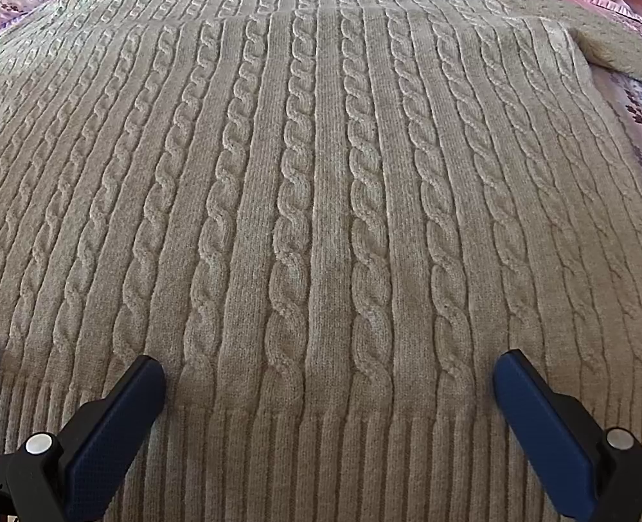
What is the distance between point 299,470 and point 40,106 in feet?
0.74

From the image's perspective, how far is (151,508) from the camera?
8.5 cm

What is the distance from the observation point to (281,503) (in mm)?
87

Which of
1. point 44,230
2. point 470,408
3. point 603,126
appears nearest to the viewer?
point 470,408

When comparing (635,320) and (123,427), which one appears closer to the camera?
(123,427)

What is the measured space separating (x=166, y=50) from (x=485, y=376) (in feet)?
0.71

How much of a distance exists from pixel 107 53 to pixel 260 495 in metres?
0.24

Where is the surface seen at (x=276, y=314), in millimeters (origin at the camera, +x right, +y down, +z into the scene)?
(-13, 15, 112)

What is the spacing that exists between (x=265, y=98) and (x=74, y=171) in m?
0.09

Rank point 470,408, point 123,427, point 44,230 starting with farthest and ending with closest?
point 44,230 → point 470,408 → point 123,427

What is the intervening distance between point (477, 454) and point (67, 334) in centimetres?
12.7

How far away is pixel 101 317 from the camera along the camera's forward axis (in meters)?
0.11

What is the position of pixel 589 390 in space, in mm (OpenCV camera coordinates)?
(82, 41, 96)

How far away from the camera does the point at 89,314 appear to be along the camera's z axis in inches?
4.33

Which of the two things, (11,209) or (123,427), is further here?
(11,209)

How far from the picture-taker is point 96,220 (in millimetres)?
128

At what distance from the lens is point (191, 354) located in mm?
105

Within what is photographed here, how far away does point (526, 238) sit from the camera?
0.12 meters

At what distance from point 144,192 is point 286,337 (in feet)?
0.25

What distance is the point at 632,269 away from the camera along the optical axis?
0.11 m

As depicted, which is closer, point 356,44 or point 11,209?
point 11,209

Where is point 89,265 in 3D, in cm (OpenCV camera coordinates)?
(-7.9, 0.2, 11.8)

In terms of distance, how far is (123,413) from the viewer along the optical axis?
3.03 inches
